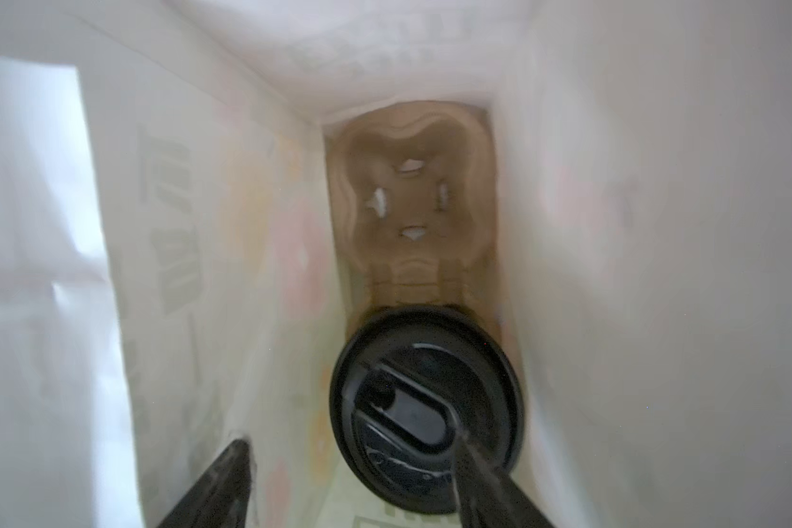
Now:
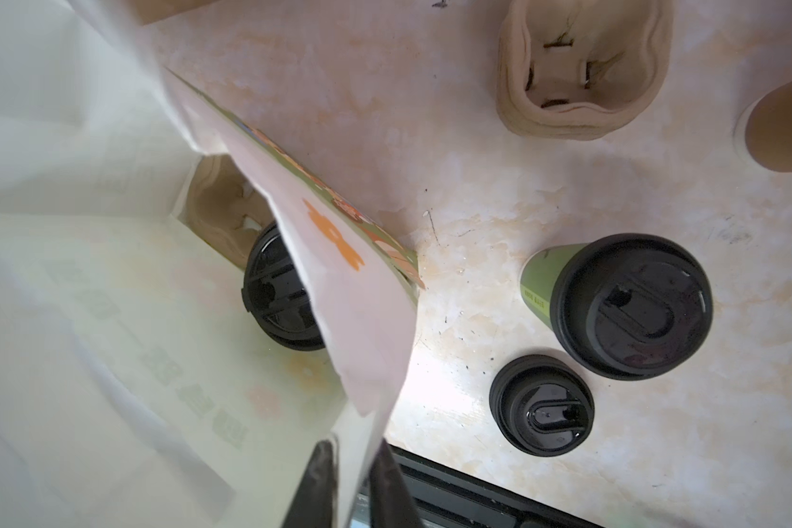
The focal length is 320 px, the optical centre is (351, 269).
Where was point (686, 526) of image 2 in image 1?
out of view
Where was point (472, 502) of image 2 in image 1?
out of view
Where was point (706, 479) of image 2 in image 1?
out of view
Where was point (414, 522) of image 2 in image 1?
on the gripper
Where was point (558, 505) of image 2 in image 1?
out of view
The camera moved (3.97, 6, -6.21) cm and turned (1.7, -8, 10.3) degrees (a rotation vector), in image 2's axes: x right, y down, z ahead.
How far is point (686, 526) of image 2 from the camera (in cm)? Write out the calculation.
Same point in image 1: out of view, so can't triangulate
Depth ~ 31.9 cm
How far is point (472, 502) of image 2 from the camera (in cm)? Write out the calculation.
Same point in image 1: out of view, so can't triangulate
Depth ~ 34.5 cm
